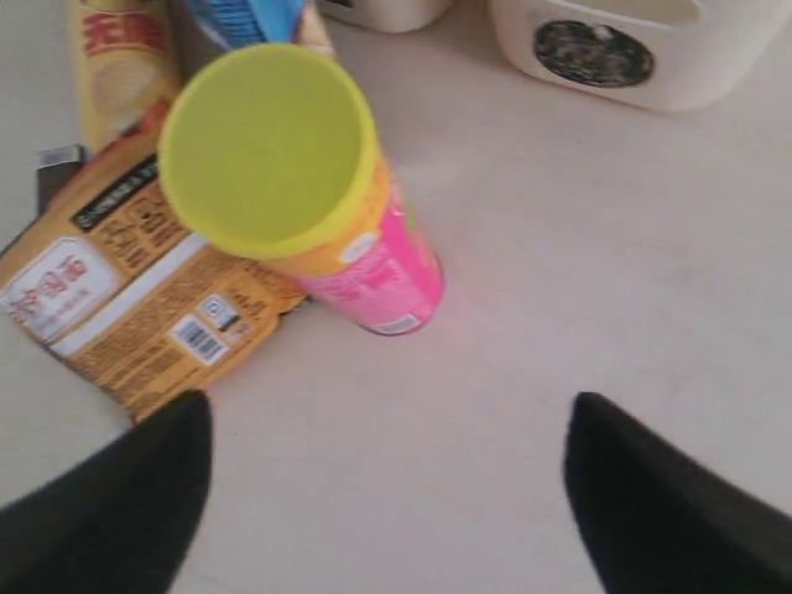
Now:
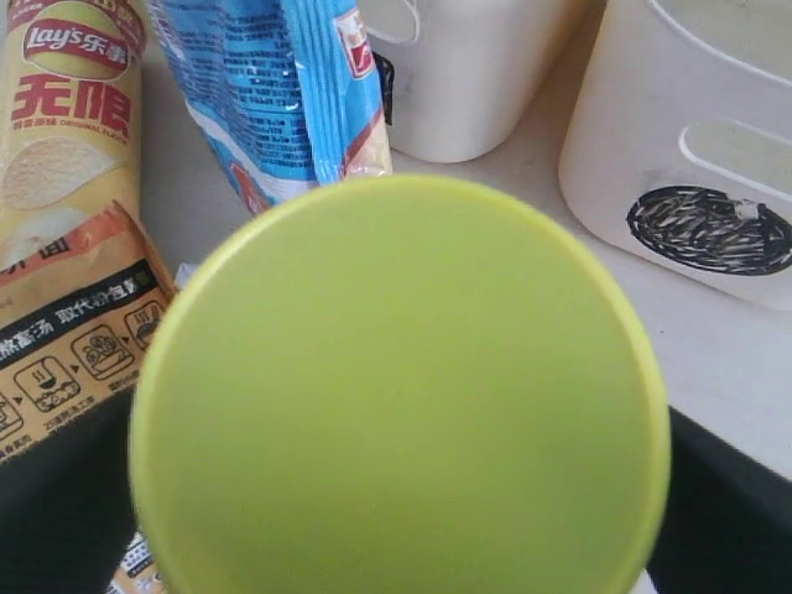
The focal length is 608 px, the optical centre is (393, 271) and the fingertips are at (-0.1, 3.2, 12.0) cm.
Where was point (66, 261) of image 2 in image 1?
[139, 139]
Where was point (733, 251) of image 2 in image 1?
[612, 68]
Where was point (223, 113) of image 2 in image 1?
[213, 22]
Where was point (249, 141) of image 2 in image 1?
[229, 40]
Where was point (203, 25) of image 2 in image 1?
out of view
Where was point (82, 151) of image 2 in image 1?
[135, 67]
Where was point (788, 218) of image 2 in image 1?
[629, 32]
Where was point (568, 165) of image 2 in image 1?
[493, 19]
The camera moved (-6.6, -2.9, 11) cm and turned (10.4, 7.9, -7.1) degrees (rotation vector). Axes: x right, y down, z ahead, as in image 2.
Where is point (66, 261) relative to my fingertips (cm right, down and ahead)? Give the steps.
Same point in image 1: (139, 139)
Lens distortion: small
Corrected for the turn = (139, 139) rotated by (-10.4, -7.9, 7.1) degrees = (56, 210)
Disparity in y = 210 - 261 = -51 px
Pixels from centre = 210 - 271 = -61 px
Depth = (focal length * move down - pixels from centre * move ahead) / disparity = (608 * (-2.9) - (-61) * 11) / (-51) = (-1763.2 - (-671)) / (-51) = -1092.2 / (-51) = 21.4 cm
Right of the camera = (x - centre x) * depth / focal length = (66 - 393) * 21.4 / 608 = -11.5 cm
Down from the camera = (y - centre y) * depth / focal length = (261 - 271) * 21.4 / 608 = -0.4 cm
From the fingertips = (right, down, depth) - fingertips = (-11.5, -0.4, 21.4) - (-0.1, 3.2, 12.0) = (-11.4, -3.6, 9.4) cm
Would closing now pinch that exact spot? no
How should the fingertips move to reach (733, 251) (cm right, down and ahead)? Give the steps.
Same point in image 1: (612, 68)
Lens distortion: small
Corrected for the turn = (612, 68) rotated by (-10.4, -7.9, 7.1) degrees = (530, 211)
Disparity in x = 530 - 733 = -203 px
Pixels from centre = 530 - 393 = 137 px
Depth = (focal length * move right - pixels from centre * move ahead) / disparity = (608 * (-6.6) - 137 * 11) / (-203) = (-4012.8 - 1507) / (-203) = -5519.8 / (-203) = 27.2 cm
Right of the camera: about 15.0 cm
Down from the camera: about -0.9 cm
From the fingertips = (right, down, depth) - fingertips = (15.0, -0.9, 27.2) - (-0.1, 3.2, 12.0) = (15.1, -4.1, 15.2) cm
Would closing now pinch that exact spot? no
